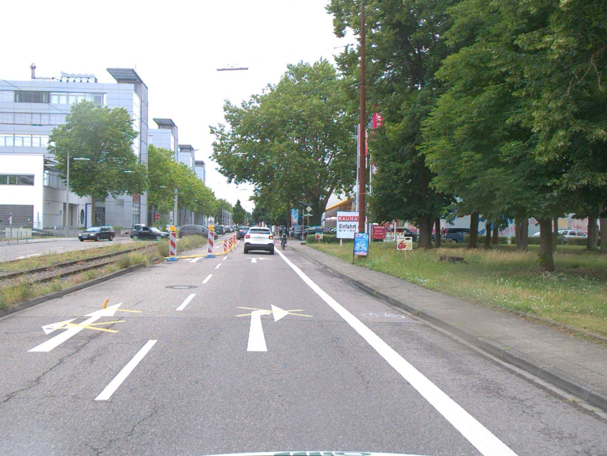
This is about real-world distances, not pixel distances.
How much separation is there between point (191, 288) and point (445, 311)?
7.19 metres

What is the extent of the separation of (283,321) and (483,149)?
13.6 meters

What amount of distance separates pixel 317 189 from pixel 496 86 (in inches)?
2135

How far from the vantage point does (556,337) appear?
28.7 ft

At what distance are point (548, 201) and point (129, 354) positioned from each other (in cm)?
1407

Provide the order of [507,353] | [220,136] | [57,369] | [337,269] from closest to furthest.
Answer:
[57,369]
[507,353]
[337,269]
[220,136]

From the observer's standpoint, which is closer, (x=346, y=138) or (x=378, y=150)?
(x=378, y=150)

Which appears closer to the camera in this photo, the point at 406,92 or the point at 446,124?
the point at 446,124

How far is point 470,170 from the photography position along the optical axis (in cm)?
1952

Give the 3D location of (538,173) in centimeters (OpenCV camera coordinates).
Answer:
(715, -159, 1884)

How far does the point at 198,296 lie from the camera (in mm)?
14150

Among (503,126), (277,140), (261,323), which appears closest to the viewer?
(261,323)

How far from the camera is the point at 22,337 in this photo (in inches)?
344

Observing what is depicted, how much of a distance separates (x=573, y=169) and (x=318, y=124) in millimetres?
51514

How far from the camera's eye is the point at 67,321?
33.5ft

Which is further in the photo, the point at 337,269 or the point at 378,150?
the point at 378,150

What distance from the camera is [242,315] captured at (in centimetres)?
1092

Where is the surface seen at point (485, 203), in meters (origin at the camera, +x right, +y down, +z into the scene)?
(6.21, -0.80, 21.11)

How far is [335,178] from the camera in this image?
7228 centimetres

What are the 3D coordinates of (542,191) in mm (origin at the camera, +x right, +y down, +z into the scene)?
(7344, -1076, 19015)

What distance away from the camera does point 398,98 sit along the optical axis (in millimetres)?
37043

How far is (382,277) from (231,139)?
61.1 meters

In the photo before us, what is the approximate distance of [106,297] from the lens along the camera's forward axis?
13.8 metres
